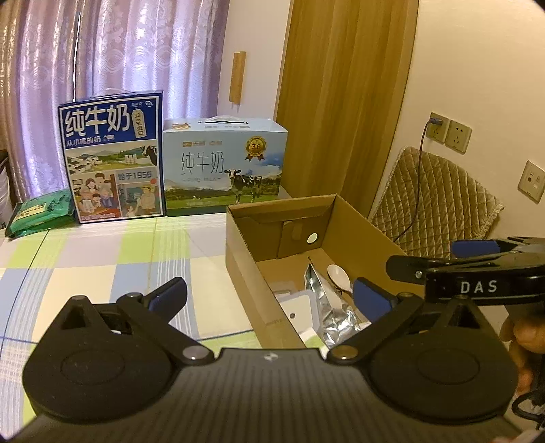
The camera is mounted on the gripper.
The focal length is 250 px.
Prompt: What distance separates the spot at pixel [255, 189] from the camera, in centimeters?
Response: roughly 60cm

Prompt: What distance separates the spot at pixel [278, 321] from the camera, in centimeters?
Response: roughly 25cm

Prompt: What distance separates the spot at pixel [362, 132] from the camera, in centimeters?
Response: roughly 80cm

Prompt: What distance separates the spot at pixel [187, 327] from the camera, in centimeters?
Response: roughly 34cm

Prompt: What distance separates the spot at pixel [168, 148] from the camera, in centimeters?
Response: roughly 47cm

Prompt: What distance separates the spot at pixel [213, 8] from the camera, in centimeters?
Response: roughly 98cm

